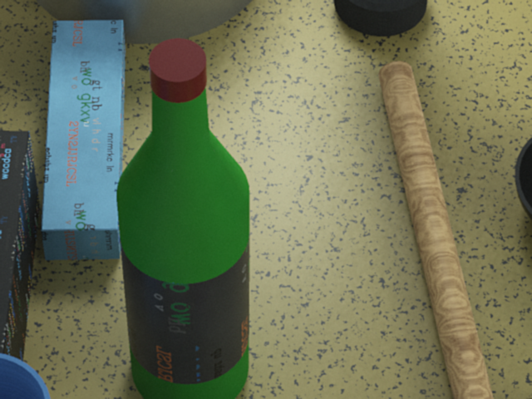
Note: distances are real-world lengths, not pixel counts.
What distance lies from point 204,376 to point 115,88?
0.250 m

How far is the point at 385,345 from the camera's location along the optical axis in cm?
124.3

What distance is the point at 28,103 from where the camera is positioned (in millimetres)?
1363

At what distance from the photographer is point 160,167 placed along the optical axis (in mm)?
1039

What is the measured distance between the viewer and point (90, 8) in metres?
1.376

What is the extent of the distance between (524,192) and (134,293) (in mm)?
311

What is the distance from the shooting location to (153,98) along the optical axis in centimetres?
100.8

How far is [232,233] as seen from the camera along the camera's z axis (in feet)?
3.517

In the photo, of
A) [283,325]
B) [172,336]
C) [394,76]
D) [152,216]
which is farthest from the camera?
[394,76]

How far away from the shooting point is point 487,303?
1.264 metres

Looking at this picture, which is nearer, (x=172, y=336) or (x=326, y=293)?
(x=172, y=336)

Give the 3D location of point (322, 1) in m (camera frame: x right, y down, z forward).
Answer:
(0.042, -0.148, 1.425)

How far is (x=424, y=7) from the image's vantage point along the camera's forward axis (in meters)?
1.403

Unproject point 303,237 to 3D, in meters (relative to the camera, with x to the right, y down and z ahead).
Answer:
(0.026, 0.026, 1.295)

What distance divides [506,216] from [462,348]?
0.132 metres

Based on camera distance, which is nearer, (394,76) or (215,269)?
(215,269)

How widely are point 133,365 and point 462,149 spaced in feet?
0.973

